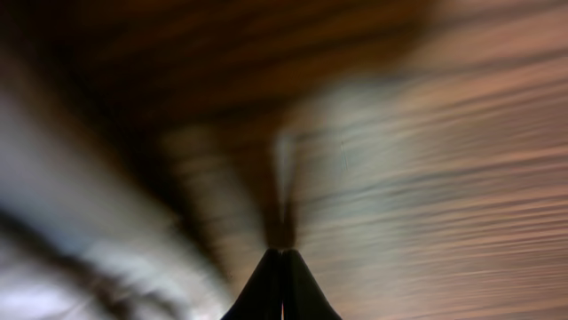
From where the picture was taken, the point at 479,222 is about 8.9 centimeters away.
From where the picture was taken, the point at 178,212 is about 8.5 centimeters away.
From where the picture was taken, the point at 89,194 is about 7.5 centimeters away.
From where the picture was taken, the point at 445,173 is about 7.6 centimeters away.
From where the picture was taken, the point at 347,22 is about 5.3 centimeters away.
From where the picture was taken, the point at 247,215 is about 8.8 centimeters away.
